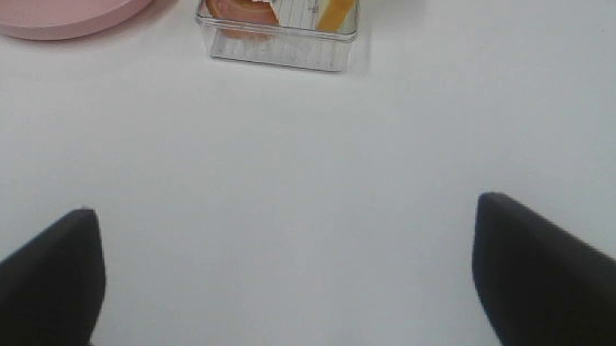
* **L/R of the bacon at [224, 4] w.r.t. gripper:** left
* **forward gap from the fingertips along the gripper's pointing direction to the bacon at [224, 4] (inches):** 14.2
